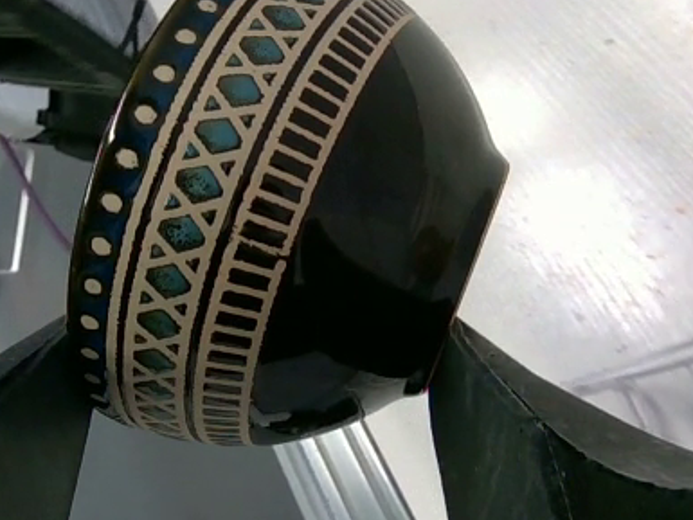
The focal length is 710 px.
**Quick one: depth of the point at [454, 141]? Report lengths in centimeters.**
Depth: 13.1 cm.

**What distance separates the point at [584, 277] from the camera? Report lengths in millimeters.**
412 mm.

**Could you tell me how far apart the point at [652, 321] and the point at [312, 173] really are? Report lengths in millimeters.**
Straight line: 325 mm.

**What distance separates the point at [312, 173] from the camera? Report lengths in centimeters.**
11.2 cm or so.

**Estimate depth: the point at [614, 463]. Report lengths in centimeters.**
It's 7.6 cm away.

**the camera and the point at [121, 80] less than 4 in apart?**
no

